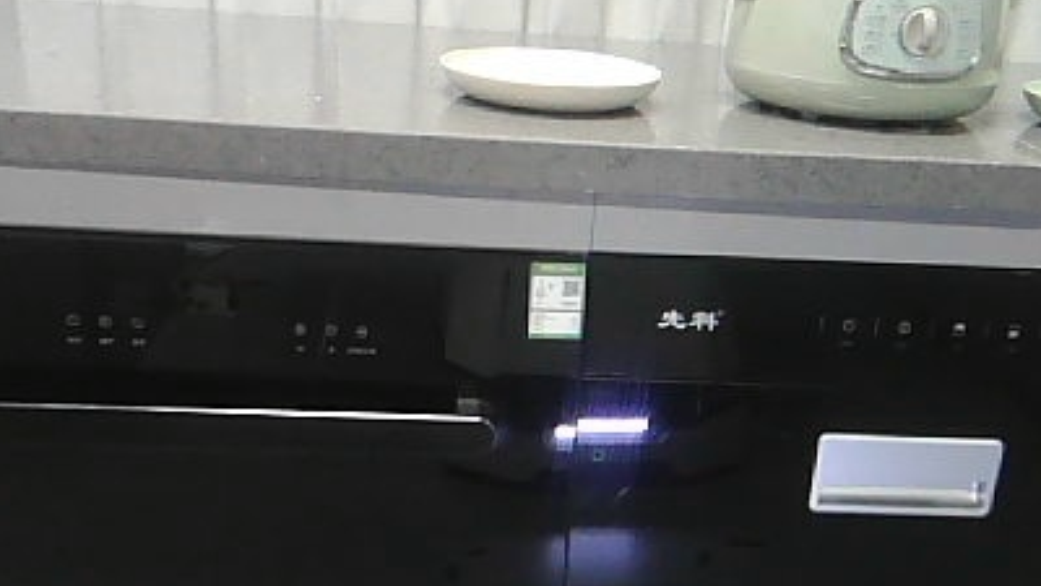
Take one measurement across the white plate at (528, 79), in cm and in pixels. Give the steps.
Physical size ~ 18.8 cm
Edges: (451, 79), (659, 79)
Size in the image = 659 - 451 = 208 px
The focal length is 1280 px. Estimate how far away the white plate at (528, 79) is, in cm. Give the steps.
Distance = focal length * physical size / size in the image = 1280 * 18.8 / 208 = 115.7 cm
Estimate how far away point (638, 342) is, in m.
1.060
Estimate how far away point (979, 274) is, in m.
1.058
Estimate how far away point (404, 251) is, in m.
1.014
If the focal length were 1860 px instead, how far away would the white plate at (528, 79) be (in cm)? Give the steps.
Distance = focal length * physical size / size in the image = 1860 * 18.8 / 208 = 168.1 cm
